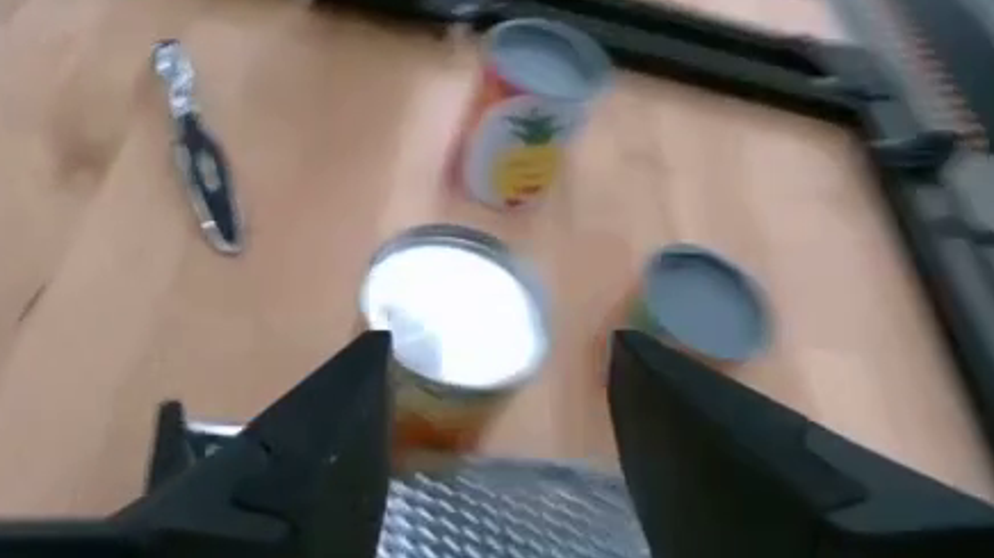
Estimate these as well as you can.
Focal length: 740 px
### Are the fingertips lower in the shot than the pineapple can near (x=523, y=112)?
yes

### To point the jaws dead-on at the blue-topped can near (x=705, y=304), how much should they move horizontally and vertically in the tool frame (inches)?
4.3 inches to the right, 3.5 inches down

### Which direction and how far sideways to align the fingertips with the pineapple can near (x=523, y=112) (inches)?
1.2 inches to the right

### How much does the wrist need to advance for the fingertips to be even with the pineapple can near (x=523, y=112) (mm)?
272 millimetres

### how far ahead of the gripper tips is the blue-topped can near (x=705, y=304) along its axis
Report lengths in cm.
21.2 centimetres

